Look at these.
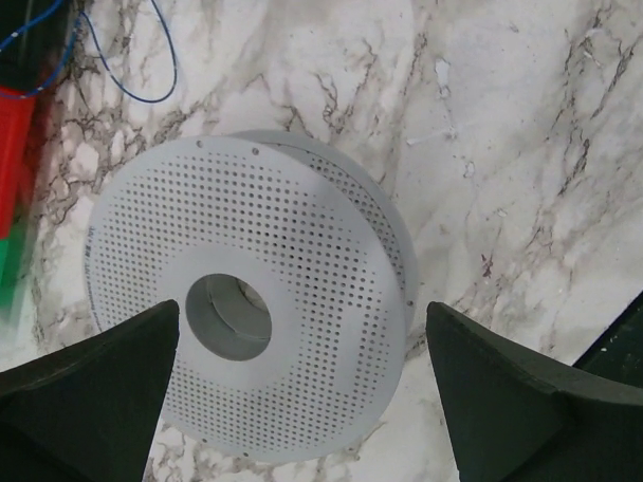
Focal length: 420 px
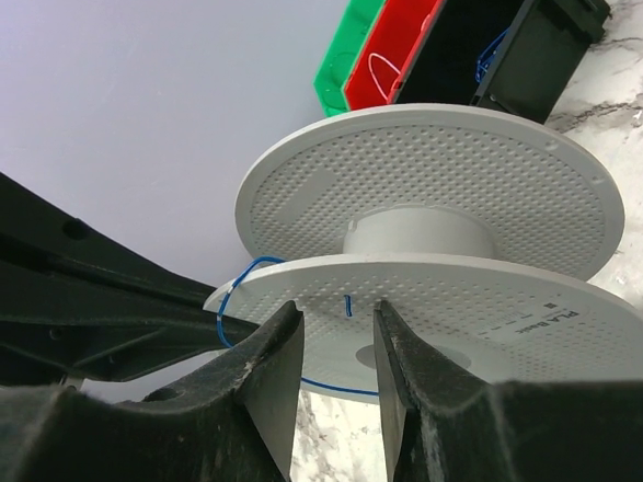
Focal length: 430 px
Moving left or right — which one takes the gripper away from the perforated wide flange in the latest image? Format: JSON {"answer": "left"}
